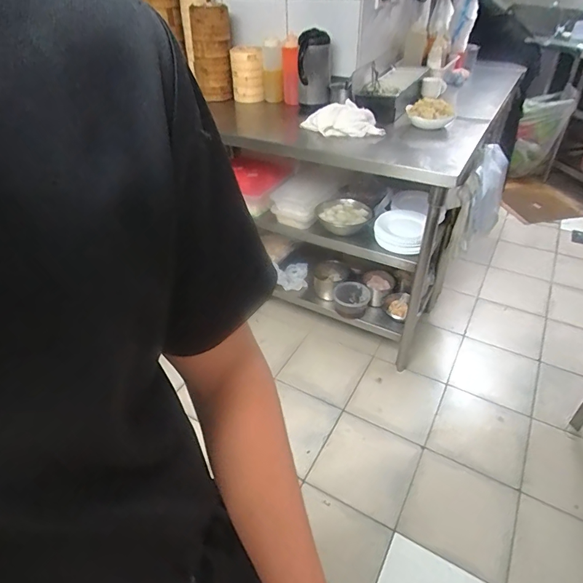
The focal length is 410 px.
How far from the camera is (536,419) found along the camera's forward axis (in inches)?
60.38

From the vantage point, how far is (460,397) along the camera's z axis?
1.618 metres

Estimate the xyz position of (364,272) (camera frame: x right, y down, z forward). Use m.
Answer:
(0.325, -0.086, 1.803)

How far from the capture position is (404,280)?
1.732 metres

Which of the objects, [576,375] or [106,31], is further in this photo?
[576,375]

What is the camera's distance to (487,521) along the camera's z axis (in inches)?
49.29

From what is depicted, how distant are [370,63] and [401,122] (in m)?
0.365

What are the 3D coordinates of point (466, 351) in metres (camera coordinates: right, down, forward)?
(0.776, 0.266, 1.810)

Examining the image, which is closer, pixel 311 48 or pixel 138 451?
pixel 138 451

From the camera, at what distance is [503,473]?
1.362 meters

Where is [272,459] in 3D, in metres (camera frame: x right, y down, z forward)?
(-0.015, 0.134, 0.326)

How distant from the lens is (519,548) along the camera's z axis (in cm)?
119.7

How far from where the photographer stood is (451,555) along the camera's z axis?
1.177 meters

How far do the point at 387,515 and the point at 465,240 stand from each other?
1.111 m

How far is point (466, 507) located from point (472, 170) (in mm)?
1160

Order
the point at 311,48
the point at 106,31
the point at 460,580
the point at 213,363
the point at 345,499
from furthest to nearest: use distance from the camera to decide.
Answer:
the point at 311,48, the point at 345,499, the point at 460,580, the point at 213,363, the point at 106,31

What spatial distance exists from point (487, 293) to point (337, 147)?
1.210 m

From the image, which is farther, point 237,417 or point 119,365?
point 237,417

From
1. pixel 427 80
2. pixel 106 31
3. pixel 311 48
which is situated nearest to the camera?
pixel 106 31

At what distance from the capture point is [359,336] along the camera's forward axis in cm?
186.7

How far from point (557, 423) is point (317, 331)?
990 mm

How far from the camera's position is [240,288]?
28.7 centimetres

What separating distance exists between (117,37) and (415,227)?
4.509 ft
